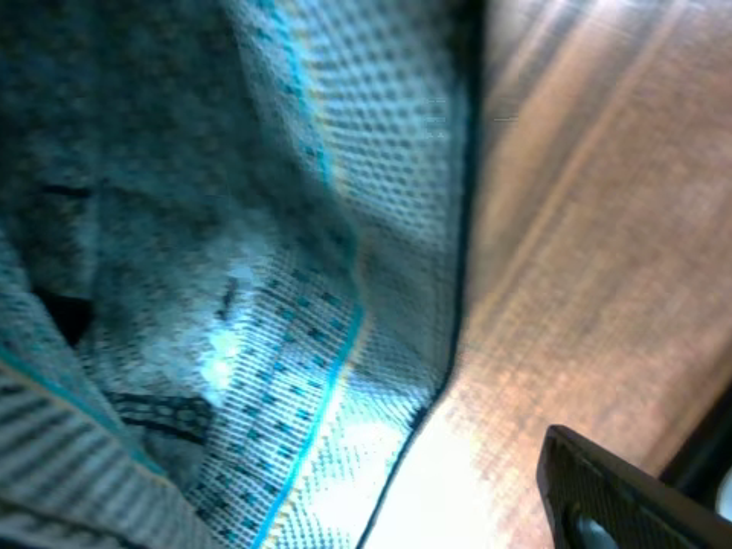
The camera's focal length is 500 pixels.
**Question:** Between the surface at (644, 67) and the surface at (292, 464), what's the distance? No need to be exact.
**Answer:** About 13 centimetres.

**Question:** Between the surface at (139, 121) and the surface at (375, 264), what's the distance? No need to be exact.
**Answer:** About 6 centimetres.

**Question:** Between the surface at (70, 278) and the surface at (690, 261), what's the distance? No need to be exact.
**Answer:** About 16 centimetres.

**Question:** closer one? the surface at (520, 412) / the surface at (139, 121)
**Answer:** The surface at (139, 121) is closer to the camera.

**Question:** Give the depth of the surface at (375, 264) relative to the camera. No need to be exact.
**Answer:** 12 centimetres or so.

